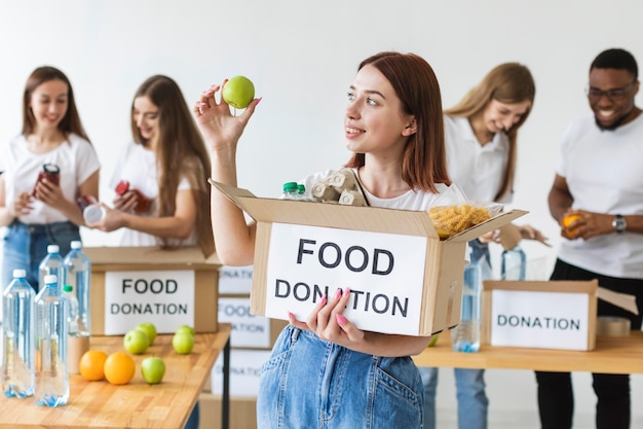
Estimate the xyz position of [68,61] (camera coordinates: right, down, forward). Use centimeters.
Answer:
(-129, -78, 443)

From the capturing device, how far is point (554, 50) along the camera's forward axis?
4293 millimetres

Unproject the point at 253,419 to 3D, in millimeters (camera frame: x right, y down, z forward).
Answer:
(-290, 868, 3682)

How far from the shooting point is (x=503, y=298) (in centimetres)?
252

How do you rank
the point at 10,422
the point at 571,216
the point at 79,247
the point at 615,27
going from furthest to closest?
the point at 615,27, the point at 571,216, the point at 79,247, the point at 10,422

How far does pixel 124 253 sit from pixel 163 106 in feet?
2.44

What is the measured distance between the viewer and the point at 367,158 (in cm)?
165

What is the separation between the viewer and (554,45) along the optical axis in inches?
169

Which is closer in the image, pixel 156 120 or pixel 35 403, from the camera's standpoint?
pixel 35 403

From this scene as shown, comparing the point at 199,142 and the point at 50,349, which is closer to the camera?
the point at 50,349

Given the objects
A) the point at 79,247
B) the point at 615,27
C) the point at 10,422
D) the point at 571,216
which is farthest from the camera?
the point at 615,27

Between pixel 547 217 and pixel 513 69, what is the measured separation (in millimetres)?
1280

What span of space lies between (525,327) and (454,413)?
200 centimetres

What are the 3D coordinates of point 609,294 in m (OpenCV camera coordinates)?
(0.86, 0.24, 2.59)

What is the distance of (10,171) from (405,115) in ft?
7.44

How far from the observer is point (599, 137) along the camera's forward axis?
3.16m

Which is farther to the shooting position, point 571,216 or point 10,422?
point 571,216

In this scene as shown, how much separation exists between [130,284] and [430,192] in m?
1.22

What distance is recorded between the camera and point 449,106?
4.27 m

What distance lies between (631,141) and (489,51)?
1.35m

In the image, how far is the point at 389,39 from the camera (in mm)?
4340

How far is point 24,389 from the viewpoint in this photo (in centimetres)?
190

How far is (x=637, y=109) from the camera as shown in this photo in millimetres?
3117
